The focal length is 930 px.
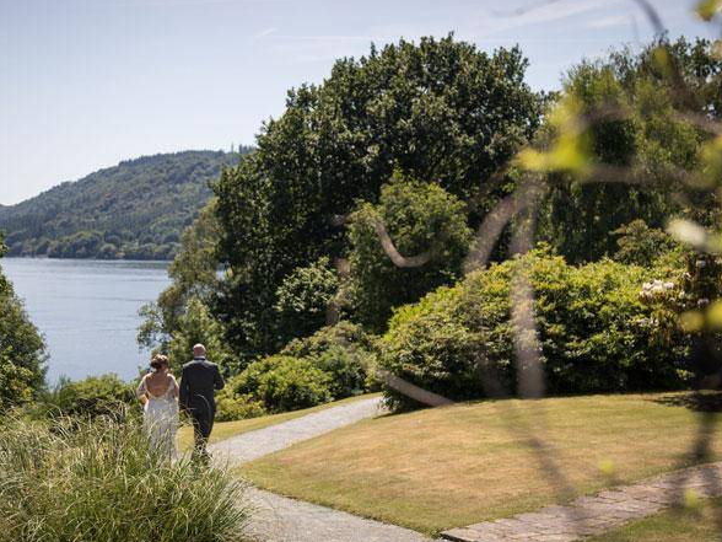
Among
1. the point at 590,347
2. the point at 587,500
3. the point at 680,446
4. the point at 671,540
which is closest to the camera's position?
the point at 671,540

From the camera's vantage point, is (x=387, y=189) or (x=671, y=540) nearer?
(x=671, y=540)

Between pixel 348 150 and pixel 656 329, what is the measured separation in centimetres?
2149

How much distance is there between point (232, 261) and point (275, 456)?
86.4 feet

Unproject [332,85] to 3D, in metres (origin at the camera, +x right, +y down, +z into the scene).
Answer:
(-1.17, -7.46, 37.51)

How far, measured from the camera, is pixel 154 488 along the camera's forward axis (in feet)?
25.0

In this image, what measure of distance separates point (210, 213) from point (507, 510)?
43912mm

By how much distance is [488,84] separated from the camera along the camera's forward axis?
3582cm

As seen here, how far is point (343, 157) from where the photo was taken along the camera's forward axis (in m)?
35.3

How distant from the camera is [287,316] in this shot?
3412cm

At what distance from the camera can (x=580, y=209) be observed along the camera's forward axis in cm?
2775

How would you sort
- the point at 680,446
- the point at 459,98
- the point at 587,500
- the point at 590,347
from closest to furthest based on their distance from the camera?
the point at 587,500 → the point at 680,446 → the point at 590,347 → the point at 459,98

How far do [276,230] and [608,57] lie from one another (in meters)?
14.4

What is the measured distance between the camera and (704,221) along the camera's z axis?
1279cm

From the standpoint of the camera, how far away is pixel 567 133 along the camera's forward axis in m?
1.42

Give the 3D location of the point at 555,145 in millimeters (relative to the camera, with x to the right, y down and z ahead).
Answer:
(292, -188, 1409)

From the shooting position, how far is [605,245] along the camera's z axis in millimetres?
27064

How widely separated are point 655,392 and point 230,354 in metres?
22.8

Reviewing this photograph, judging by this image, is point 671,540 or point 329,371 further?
point 329,371

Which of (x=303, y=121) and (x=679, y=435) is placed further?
(x=303, y=121)

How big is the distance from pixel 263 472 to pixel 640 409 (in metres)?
5.73

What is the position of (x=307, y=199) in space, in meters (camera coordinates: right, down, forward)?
(-2.08, -2.77, 36.17)

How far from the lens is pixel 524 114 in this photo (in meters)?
35.8
